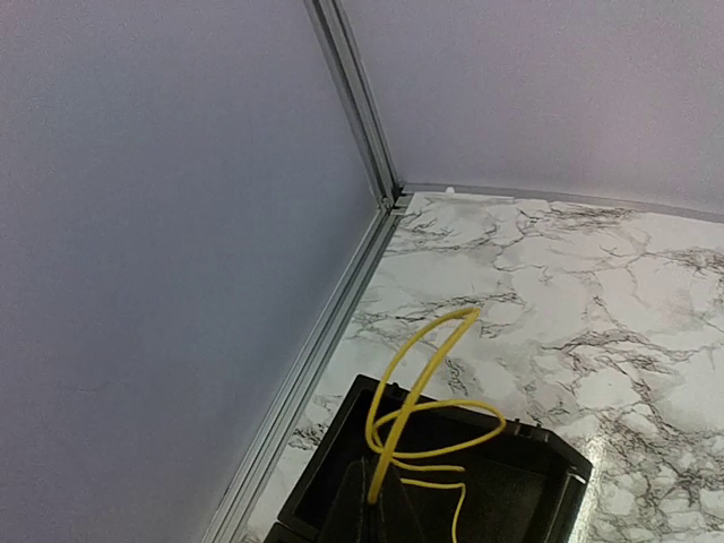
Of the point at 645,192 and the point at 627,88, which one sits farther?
the point at 645,192

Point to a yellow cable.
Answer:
(417,387)

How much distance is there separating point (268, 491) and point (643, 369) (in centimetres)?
35.6

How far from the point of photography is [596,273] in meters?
0.353

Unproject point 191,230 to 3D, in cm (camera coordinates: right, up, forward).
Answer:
(-15.1, 4.2, 30.0)

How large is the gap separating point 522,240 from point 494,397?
0.632 ft

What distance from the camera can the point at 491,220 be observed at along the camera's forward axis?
447 mm

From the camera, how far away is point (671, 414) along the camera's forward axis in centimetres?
23.8

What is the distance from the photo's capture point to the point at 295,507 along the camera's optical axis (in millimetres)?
216

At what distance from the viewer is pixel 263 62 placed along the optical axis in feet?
1.108

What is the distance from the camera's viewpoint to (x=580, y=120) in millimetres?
373

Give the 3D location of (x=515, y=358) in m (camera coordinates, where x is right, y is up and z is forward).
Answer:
(0.133, -0.072, 0.325)

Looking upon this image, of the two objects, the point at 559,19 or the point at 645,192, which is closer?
the point at 559,19

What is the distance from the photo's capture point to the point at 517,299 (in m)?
0.365

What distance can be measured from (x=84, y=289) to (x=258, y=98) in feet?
0.795

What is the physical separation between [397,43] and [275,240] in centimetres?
27.4

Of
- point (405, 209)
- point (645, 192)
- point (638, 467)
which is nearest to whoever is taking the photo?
point (638, 467)

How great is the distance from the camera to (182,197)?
11.33 inches
